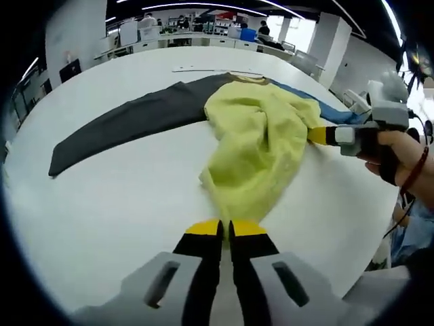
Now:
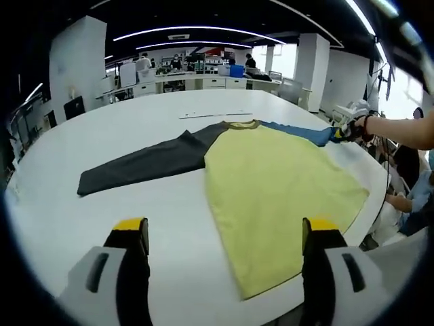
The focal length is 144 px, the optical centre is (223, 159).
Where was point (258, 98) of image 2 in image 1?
[268, 60]
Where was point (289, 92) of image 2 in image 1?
[301, 65]
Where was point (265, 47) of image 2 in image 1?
[281, 17]
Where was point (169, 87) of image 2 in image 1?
[174, 46]
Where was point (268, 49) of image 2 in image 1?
[284, 21]
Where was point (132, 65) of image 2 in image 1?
[134, 23]
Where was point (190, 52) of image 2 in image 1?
[200, 14]
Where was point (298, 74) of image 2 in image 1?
[313, 50]
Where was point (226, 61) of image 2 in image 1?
[238, 25]
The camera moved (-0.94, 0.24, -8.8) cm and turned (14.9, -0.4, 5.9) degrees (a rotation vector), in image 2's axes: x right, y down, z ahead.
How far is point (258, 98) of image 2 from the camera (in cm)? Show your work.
Match in image 1: (268, 60)
Lens distortion: too large to triangulate
Depth by eye ≈ 84.0 cm
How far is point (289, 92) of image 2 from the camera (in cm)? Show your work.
Match in image 1: (301, 65)
Lens distortion: too large to triangulate
Depth by eye ≈ 240.0 cm
